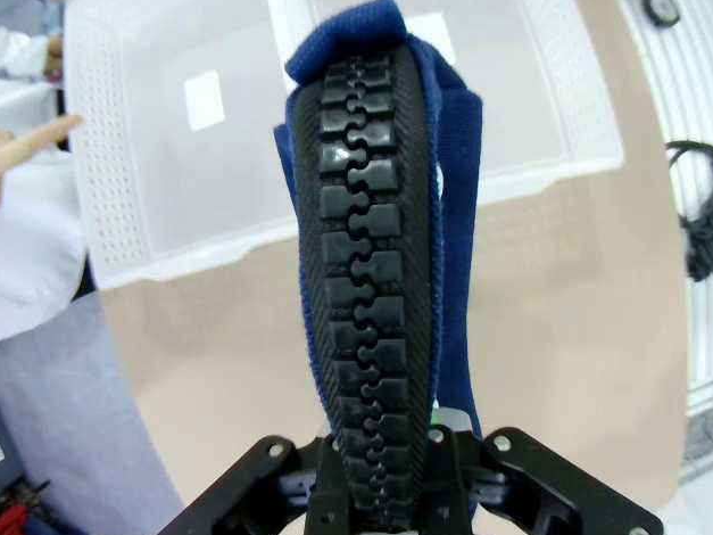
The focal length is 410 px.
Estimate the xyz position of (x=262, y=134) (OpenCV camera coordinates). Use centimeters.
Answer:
(-8.3, -11.7, 34.6)

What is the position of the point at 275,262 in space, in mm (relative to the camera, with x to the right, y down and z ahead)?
(-72, -5, 362)

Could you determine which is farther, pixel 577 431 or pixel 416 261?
pixel 577 431

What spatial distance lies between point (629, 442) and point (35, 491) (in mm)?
2892

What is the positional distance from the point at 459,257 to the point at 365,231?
79 mm

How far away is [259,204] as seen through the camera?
1.158 feet

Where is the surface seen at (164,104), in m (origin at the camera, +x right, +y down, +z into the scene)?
(-0.188, -0.160, 0.353)

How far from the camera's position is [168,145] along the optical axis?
357mm

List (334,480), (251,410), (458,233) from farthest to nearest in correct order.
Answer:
(251,410), (458,233), (334,480)

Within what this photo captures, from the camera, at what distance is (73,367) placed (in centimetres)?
153.3

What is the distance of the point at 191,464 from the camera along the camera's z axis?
0.409 m

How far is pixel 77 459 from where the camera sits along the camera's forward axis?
1.634 metres

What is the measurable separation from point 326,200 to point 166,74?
38.3cm

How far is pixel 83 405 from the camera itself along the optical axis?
156.0cm

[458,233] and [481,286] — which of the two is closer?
[458,233]

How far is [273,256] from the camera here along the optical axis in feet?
1.186

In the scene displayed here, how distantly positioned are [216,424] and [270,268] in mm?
180

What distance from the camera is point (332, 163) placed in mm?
64

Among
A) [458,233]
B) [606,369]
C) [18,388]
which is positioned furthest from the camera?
[18,388]

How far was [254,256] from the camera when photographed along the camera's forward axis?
364 mm

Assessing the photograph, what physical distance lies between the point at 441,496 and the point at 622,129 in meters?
0.361

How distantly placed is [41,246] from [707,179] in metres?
0.900

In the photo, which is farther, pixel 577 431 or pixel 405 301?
pixel 577 431
